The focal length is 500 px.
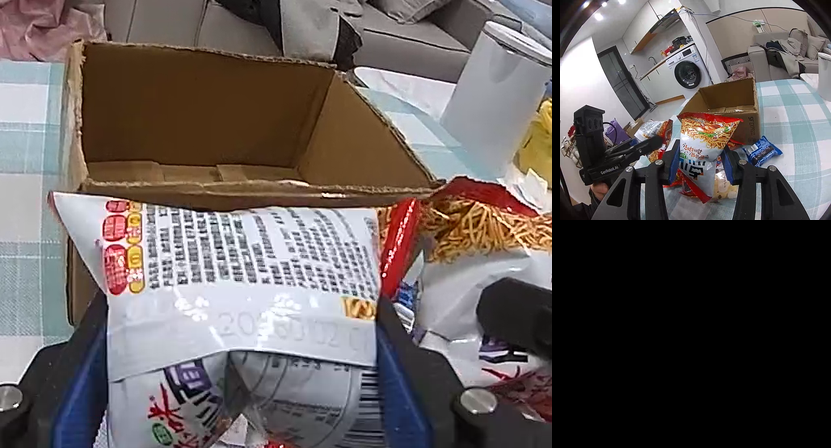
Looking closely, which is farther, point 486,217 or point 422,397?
point 486,217

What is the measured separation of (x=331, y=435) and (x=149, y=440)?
1.60 inches

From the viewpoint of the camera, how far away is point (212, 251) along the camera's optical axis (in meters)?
0.109

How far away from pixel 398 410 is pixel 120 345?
0.055 m

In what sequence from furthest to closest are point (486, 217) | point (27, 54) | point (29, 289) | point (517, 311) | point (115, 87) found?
1. point (27, 54)
2. point (115, 87)
3. point (29, 289)
4. point (486, 217)
5. point (517, 311)

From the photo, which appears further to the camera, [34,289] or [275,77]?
[275,77]

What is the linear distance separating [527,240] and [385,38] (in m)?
1.685

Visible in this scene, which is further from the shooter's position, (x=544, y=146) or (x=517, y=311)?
(x=544, y=146)

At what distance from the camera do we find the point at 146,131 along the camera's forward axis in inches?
16.59

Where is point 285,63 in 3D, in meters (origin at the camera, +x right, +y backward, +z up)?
(0.009, -0.415, 0.138)

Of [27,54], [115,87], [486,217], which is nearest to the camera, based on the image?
[486,217]

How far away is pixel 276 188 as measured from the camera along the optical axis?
26.9 centimetres

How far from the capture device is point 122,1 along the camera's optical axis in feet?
4.991

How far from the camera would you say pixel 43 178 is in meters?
0.402

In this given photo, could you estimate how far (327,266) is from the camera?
11.5 cm

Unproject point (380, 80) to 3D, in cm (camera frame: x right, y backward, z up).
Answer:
(28.6, -129.0, 38.4)

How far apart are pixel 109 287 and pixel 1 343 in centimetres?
22.9

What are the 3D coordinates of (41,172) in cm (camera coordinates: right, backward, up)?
(-20.9, -40.9, 4.3)

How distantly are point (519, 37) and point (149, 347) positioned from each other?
3.195 ft

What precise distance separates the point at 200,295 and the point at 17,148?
1.329 feet

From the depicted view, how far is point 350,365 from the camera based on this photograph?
102 millimetres

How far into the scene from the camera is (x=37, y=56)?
152.5cm

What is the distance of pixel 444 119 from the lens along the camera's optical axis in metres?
0.966
